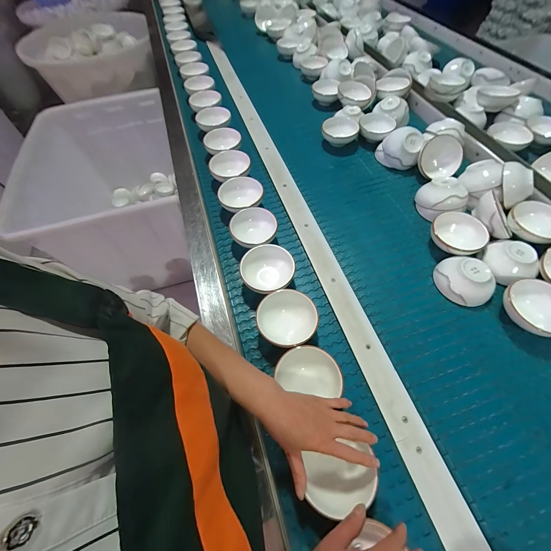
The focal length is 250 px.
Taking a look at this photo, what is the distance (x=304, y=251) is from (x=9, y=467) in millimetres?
518

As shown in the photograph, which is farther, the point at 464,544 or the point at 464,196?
the point at 464,196

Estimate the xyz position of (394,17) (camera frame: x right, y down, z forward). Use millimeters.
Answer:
(574, -1245, 1221)

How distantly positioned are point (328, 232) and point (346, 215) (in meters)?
0.070

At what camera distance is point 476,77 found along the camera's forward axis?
0.850m

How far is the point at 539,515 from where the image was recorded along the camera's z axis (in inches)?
13.84

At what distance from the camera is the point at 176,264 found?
4.313 ft

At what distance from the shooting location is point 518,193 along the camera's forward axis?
0.573m

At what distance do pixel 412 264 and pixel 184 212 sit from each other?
20.91 inches

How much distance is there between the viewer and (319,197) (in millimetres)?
666

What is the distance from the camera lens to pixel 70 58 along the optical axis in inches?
58.72

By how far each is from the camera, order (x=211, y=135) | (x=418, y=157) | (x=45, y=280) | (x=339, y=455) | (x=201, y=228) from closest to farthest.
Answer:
(x=45, y=280)
(x=339, y=455)
(x=201, y=228)
(x=418, y=157)
(x=211, y=135)

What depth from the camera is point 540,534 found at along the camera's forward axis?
1.123ft

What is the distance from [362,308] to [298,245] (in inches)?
7.85

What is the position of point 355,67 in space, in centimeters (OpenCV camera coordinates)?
(28.1, -73.1, 89.0)

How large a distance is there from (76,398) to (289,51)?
4.554ft

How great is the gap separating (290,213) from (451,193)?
1.205 feet

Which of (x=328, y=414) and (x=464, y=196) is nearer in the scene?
(x=328, y=414)

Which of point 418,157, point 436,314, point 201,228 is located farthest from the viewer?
point 418,157

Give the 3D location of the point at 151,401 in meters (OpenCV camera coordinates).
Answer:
(-0.097, 0.098, 0.199)

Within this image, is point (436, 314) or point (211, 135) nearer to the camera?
point (436, 314)

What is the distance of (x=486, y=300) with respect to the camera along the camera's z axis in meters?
0.491

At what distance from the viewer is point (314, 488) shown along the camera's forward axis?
346 millimetres
